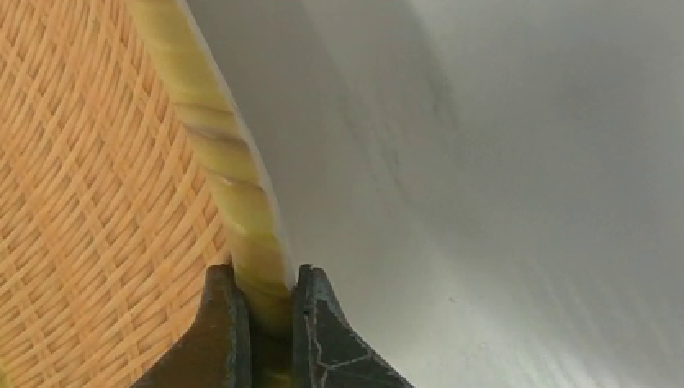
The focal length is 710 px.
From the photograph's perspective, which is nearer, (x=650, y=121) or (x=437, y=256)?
(x=650, y=121)

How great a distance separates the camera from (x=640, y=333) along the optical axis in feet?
0.466

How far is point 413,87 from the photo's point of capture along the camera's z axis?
0.525ft

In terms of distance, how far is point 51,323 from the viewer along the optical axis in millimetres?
225

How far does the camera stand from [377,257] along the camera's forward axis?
0.571ft

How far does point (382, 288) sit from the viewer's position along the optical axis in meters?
0.175

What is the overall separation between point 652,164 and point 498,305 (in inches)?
1.73

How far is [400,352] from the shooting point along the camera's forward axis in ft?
0.574

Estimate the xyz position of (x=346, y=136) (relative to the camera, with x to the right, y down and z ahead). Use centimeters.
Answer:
(0.1, -1.4, 17.3)

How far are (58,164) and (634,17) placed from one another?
0.512ft

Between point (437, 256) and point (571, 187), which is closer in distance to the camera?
point (571, 187)

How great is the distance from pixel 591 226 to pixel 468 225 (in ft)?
0.085

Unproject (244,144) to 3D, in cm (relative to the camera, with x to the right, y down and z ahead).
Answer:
(-1.9, -0.9, 13.5)

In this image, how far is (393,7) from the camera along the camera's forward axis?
159 mm

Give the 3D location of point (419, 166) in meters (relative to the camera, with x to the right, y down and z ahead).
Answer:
(0.017, -0.006, 0.163)

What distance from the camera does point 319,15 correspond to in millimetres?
170

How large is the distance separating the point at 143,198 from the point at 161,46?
0.052 m

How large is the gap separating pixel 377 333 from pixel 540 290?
45 mm

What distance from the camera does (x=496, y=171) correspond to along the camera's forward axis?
15.3 centimetres

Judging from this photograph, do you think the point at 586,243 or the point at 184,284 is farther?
the point at 184,284

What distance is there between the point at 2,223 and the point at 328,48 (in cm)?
13.5
